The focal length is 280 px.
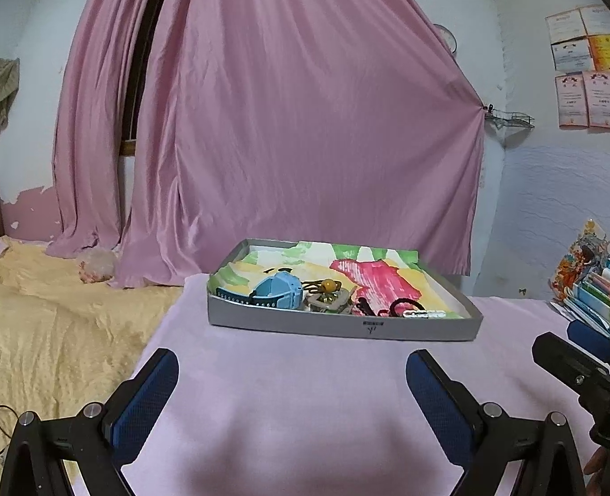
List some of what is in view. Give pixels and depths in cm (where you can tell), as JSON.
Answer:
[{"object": "grey tray", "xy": [341, 326], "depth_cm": 28.1}, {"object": "yellow blanket", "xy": [28, 310]}, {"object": "pink cloth", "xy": [297, 408], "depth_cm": 19.0}, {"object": "amber bead", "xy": [328, 284], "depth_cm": 31.8}, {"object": "white barrette", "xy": [424, 314]}, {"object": "black hair tie", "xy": [404, 305]}]

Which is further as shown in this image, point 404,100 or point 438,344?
point 404,100

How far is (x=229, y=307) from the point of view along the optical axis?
0.900 feet

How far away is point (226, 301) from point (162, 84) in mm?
1091

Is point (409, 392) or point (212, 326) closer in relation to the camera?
point (409, 392)

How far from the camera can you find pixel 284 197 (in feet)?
3.521

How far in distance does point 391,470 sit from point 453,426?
12.3 centimetres

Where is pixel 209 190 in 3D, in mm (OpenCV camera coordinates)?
(-356, -221, 985)

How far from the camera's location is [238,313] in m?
0.276

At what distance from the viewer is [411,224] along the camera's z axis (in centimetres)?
113.9

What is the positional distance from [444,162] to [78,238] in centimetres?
195.5

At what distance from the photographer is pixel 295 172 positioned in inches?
41.91

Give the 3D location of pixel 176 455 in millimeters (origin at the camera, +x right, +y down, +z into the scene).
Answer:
(-83, 134, 127)

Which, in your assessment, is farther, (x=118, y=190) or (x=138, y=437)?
(x=118, y=190)

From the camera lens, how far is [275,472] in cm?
13.2

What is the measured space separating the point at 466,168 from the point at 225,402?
1.340m

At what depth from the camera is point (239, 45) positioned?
90.1cm

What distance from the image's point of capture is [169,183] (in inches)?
37.09
